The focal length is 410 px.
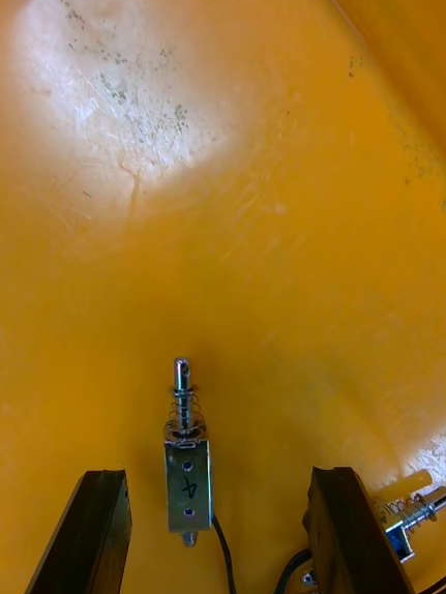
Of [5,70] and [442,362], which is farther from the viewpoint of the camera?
[442,362]

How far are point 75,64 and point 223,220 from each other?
0.206 ft

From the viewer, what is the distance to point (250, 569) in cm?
14.7

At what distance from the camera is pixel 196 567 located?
14.5 cm

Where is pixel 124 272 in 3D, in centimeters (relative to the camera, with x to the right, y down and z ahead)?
(-3.1, -0.8, 12.7)

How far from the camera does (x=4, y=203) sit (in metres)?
0.121

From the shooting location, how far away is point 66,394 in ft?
0.432

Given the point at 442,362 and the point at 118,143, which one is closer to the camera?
the point at 118,143

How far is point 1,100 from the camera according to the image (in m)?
0.116

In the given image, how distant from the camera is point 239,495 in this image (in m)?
0.142

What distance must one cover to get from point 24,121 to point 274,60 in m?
0.077

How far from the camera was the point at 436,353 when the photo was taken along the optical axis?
141 millimetres

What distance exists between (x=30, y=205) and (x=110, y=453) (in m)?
0.084

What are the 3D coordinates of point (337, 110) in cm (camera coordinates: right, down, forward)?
(3.6, -5.9, 12.6)

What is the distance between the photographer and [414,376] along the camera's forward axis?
0.142 meters

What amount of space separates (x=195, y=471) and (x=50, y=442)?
0.164 feet

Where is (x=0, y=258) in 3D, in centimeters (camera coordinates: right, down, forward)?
(-6.8, -1.2, 12.3)

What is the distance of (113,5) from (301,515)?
176 millimetres

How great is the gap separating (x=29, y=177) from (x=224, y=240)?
0.202 feet

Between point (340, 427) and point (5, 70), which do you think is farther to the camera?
point (340, 427)

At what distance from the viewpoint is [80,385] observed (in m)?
0.132
